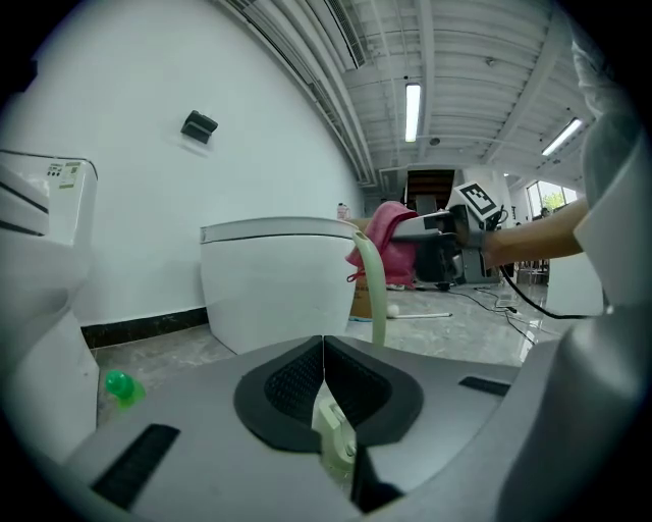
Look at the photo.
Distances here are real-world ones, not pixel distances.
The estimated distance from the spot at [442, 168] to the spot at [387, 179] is 147.6 cm.
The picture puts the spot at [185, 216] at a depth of 59.3 cm.
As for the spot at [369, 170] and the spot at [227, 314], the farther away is the spot at [369, 170].
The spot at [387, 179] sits 382.2 cm from the camera.
